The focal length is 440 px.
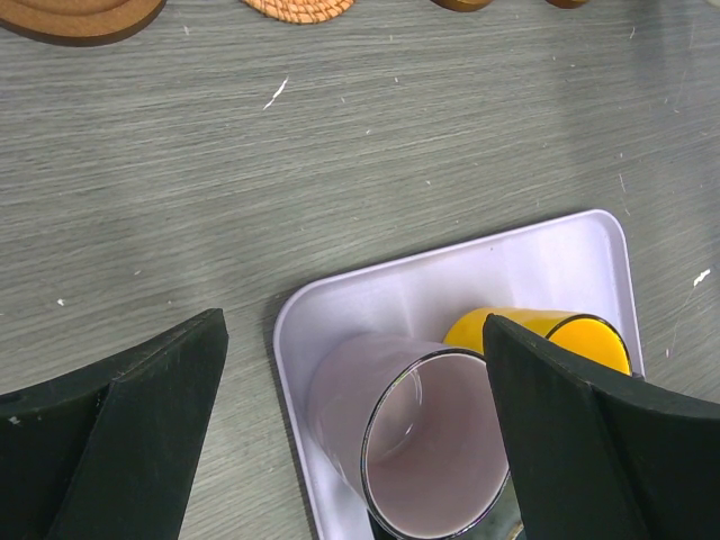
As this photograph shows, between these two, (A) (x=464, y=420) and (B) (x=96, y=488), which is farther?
(A) (x=464, y=420)

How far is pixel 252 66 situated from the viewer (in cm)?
25.0

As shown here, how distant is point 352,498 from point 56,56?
0.292 m

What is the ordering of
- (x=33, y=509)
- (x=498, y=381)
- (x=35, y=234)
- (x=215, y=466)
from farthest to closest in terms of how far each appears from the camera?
(x=215, y=466), (x=35, y=234), (x=498, y=381), (x=33, y=509)

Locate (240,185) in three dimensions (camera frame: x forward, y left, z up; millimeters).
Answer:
(248, 67, 49)

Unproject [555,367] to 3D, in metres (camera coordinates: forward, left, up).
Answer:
(0.096, -0.043, -0.021)

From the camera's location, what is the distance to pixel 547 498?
99 mm

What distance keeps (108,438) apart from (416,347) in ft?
0.501

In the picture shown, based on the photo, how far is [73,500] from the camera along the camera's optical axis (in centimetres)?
7.0

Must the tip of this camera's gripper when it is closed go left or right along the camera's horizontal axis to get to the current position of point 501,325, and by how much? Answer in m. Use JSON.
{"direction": "right", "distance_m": 0.045}

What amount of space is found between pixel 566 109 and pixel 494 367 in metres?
0.301

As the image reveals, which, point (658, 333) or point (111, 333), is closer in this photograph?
point (111, 333)

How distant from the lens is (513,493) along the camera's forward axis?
0.236 m

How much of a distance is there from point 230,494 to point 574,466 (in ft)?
0.707

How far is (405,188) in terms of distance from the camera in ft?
0.963

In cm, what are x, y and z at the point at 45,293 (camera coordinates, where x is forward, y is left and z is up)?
(20.9, 15.1, -1.0)

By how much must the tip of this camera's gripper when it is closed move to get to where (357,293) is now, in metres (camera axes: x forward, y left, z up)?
(0.126, 0.000, 0.004)

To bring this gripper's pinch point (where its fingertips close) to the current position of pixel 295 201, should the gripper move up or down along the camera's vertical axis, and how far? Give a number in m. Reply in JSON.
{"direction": "up", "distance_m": 0.058}

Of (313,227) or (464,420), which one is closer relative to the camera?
(464,420)

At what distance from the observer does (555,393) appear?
0.314 feet

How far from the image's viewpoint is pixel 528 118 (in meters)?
0.340

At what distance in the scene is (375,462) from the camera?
267 mm

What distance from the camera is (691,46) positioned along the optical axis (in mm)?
430

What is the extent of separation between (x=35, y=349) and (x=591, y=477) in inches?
9.24

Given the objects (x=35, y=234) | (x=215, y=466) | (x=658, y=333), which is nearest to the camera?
(x=35, y=234)

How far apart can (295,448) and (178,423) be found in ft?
0.549

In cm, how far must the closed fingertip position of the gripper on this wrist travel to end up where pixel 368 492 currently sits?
8.3
